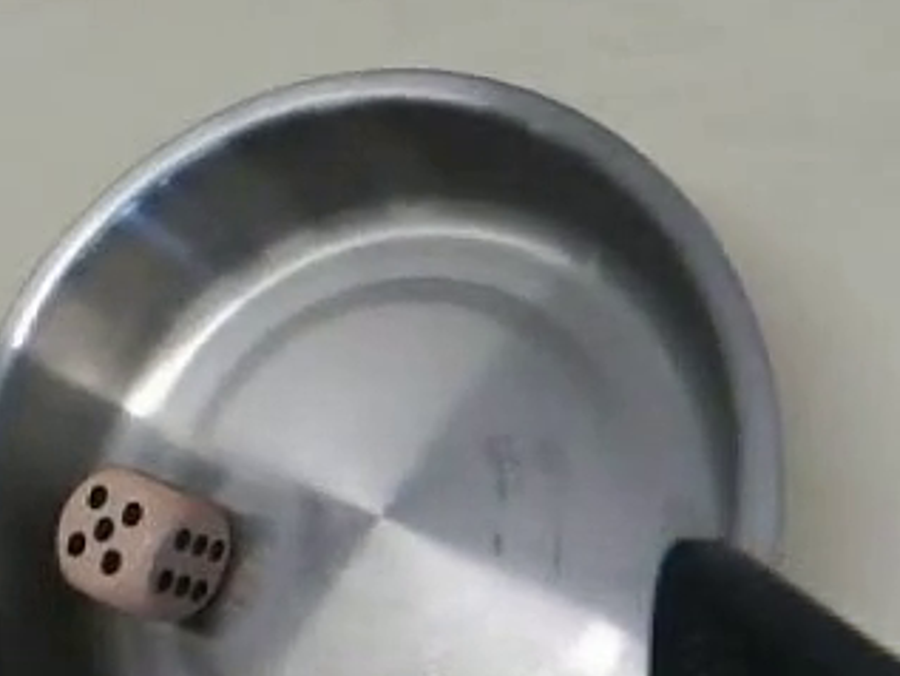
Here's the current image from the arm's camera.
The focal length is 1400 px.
The true width of the die is 4.0 centimetres.
Measured in 3D, the distance from the round steel bowl located at (404, 316) to the die located at (140, 543) is 8.2 centimetres.
